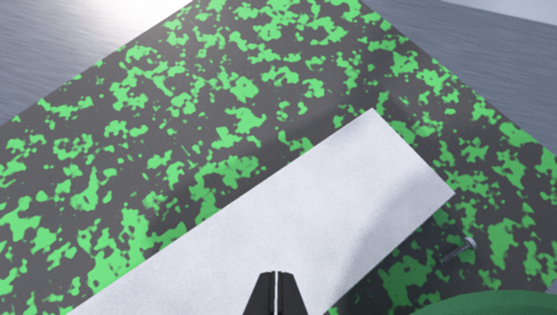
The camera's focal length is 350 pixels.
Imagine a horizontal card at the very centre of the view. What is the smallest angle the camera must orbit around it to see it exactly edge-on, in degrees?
70 degrees.
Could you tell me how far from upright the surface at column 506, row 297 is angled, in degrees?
90 degrees.
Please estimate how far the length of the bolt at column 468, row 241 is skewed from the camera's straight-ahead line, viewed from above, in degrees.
61 degrees.
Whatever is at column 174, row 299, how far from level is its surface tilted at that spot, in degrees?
9 degrees.
